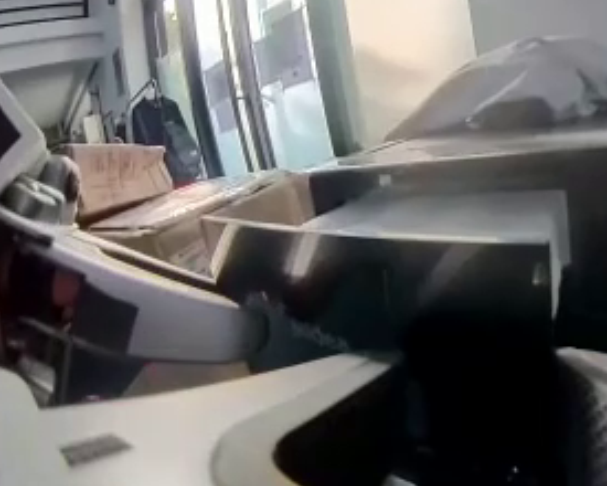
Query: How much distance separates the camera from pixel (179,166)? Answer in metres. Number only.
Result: 2.65
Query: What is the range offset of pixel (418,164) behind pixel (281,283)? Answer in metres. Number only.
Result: 0.03
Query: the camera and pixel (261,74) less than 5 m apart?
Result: yes
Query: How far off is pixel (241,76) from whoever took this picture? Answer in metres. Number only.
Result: 2.32
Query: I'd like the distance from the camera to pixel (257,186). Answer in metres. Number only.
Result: 0.70
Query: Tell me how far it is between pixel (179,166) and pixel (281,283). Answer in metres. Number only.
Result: 2.73
